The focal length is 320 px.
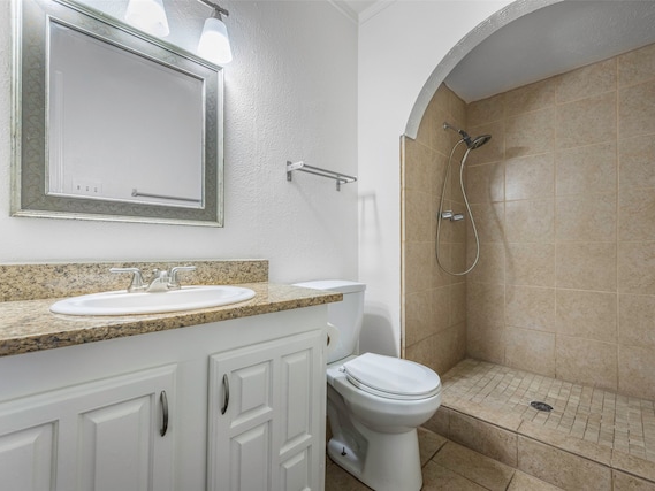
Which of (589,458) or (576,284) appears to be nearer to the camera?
(589,458)

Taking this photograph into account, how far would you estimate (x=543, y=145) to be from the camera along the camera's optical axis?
86.8 inches

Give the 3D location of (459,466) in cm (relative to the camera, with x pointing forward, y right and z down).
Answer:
(150, 64, 107)

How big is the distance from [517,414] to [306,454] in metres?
1.24

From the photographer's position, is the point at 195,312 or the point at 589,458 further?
the point at 589,458

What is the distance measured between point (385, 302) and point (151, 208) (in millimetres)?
1330

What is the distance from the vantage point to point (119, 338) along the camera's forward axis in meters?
0.73

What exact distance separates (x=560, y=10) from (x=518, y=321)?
6.45 feet

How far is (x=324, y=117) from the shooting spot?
189 centimetres

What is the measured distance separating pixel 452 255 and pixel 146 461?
2177 mm

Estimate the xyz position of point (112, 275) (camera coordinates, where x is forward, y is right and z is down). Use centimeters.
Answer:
(114, -75, 10)

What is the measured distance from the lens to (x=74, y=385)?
2.25 ft

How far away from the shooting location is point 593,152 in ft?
6.57

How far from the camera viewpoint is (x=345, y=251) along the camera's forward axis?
2.00 metres

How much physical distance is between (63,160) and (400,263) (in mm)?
1571

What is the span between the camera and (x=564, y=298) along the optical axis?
6.94ft

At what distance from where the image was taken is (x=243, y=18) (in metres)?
1.53

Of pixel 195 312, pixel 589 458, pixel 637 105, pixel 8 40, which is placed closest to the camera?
pixel 195 312

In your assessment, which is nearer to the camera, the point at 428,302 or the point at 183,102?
the point at 183,102

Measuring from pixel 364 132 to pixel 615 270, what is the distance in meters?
1.83

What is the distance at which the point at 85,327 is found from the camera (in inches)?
26.4

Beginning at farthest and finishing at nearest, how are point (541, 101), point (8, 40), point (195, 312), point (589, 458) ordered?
point (541, 101) → point (589, 458) → point (8, 40) → point (195, 312)

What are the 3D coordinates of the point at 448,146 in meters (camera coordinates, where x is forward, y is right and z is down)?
(2.32, 0.91, -0.74)
